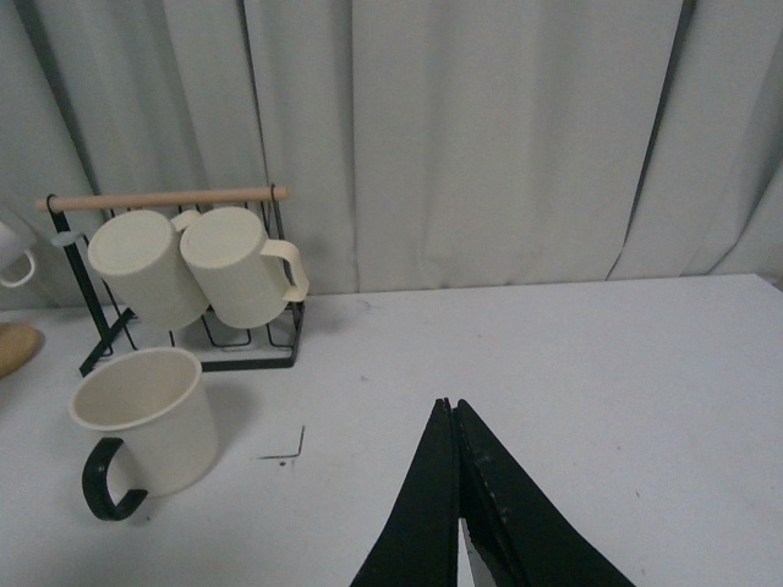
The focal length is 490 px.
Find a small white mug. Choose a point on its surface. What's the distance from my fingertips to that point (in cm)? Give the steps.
Where the fingertips would meet: at (430, 408), depth ≈ 10.0 cm
Small white mug: at (135, 250), depth ≈ 42.4 cm
Forward = object depth − fingertip depth = 42.4 − 10.0 = 32.4 cm
Right of the fingertips ≈ -23.3 cm
Down from the fingertips ≈ -6.6 cm
Total distance = √(forward² + right² + down²) = √(32.4² + (-23.3)² + (-6.6)²) = 40.5 cm
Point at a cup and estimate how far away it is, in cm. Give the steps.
Location: (142, 402)
Opposite edges: (125, 356), (157, 495)
Size in the image = √((157 − 125)² + (495 − 356)²) = 143 px
Real size ≈ 11.5 cm
Depth = focal length × real size ÷ size in the image = 490 × 11.5 ÷ 143 = 39.4 cm
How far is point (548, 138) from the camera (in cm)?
53.2
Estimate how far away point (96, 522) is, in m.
0.369
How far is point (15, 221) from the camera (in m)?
0.541
